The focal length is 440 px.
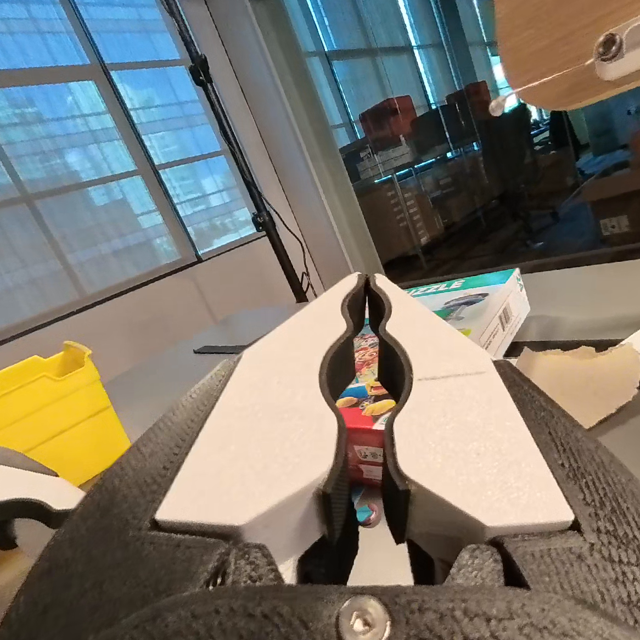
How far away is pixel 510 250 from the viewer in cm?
323.1

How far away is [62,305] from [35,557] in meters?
2.830

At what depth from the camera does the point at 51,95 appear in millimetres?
2888

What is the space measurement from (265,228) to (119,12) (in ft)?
10.306

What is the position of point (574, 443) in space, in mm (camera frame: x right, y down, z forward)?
(45, 21, 72)

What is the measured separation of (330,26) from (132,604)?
5116 mm

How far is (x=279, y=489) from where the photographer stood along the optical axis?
71 millimetres

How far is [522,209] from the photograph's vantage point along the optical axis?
11.790ft

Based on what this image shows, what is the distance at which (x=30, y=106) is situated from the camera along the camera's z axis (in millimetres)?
2820

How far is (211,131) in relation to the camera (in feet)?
11.543

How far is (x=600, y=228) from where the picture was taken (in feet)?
8.490

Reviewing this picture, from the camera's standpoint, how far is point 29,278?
274.0 centimetres

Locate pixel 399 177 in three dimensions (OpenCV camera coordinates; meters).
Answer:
(0.750, -1.275, 3.869)

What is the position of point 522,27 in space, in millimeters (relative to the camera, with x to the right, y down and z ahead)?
(123, -173, 248)

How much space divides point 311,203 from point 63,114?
1.688m

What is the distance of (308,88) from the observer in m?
3.560

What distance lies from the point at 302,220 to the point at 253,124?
2.747 ft
